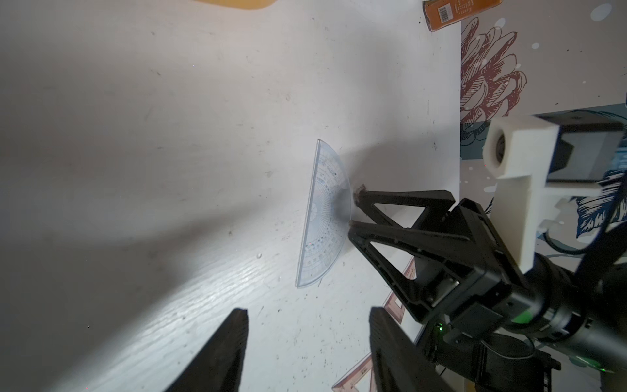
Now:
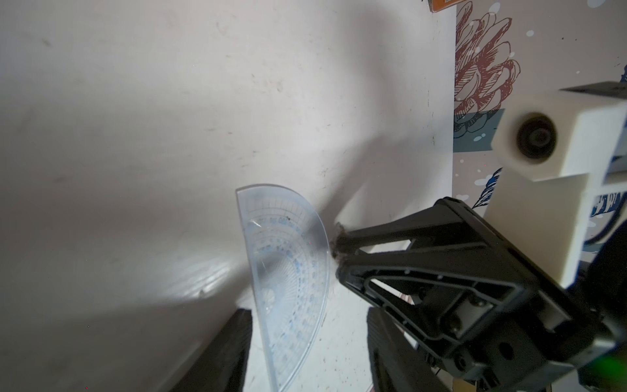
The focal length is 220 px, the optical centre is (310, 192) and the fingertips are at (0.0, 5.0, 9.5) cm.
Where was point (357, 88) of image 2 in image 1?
[352, 98]
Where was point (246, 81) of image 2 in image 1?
[264, 93]
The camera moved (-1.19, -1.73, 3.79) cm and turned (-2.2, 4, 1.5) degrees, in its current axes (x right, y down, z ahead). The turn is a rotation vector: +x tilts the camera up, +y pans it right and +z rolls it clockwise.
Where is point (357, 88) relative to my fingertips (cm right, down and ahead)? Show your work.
In image 1: (352, 98)
Lens distortion: small
Corrected for the turn = (352, 98) rotated by (2.2, -4, -1.5) degrees = (334, 88)
Disparity in x = 334 − 357 = -23 px
Pixels from centre = 334 − 310 = 24 px
Depth = (focal length × move right − pixels from centre × move ahead) / disparity = (220 × (-1.19) − 24 × 3.79) / (-23) = (-261.8 − 90.96) / (-23) = -352.76 / (-23) = 15.3 cm
Right of the camera ≈ 3.3 cm
Down from the camera ≈ -6.7 cm
Offset = (right, down, depth) − fingertips = (3.3, -6.7, 15.3) − (0.0, 5.0, 9.5) = (3.3, -11.7, 5.8) cm
Between the fingers? no
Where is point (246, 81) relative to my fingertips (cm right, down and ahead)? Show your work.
In image 1: (264, 93)
Lens distortion: small
Corrected for the turn = (264, 93) rotated by (2.2, -4, -1.5) degrees = (244, 82)
Disparity in x = 244 − 246 = -2 px, too small to triangulate
Depth by eye ≈ 9.0 cm
Right of the camera ≈ -2.6 cm
Down from the camera ≈ -4.2 cm
Offset = (right, down, depth) − fingertips = (-2.6, -4.2, 9.0) − (0.0, 5.0, 9.5) = (-2.6, -9.2, -0.5) cm
Between the fingers? no
